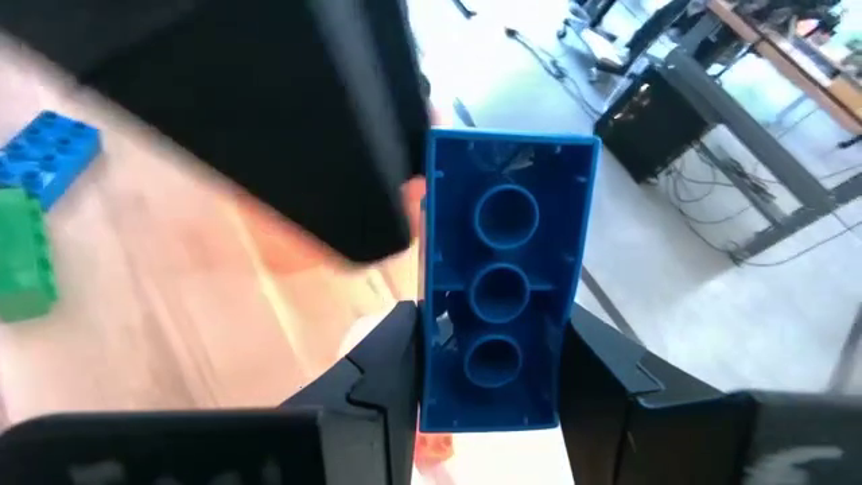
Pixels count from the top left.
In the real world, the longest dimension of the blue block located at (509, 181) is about 2.5 in.
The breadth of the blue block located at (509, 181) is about 1.2 in.
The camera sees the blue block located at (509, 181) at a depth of 3.3 in.
